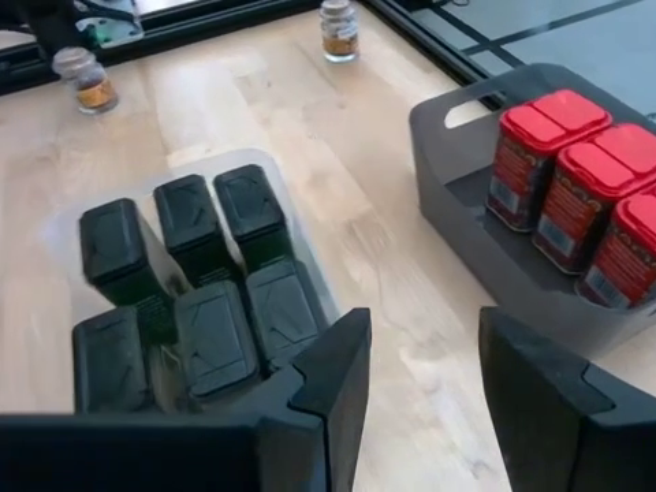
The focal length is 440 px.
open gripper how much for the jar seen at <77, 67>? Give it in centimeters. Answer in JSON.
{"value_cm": 3.7}
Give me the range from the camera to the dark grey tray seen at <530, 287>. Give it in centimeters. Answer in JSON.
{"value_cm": 24.4}
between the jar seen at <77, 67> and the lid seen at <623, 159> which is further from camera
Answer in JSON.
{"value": "jar"}
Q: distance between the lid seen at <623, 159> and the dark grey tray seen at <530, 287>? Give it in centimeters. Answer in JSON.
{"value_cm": 9.9}
